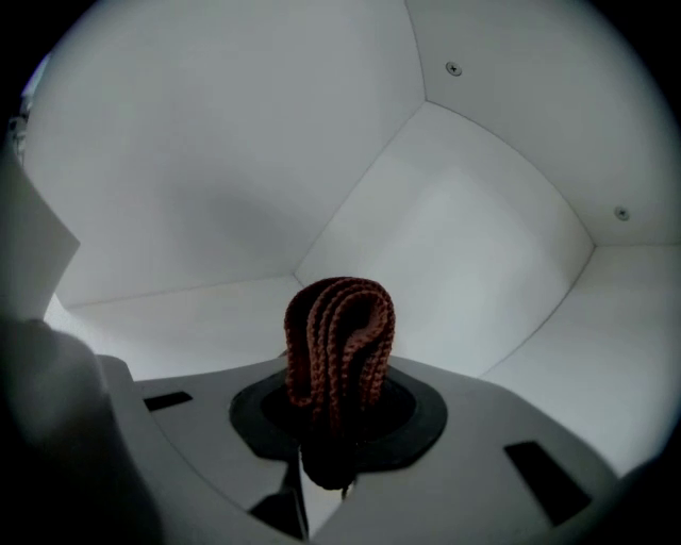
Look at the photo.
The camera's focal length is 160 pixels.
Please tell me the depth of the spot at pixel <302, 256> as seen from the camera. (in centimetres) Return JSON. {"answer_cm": 20.5}
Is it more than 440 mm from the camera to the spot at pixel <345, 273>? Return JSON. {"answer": false}
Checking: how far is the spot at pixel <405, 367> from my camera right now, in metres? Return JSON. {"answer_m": 0.076}
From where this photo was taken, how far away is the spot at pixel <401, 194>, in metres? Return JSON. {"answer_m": 0.153}
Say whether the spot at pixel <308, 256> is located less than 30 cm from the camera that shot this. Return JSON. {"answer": true}
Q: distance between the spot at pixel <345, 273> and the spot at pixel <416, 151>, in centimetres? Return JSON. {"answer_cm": 15.7}
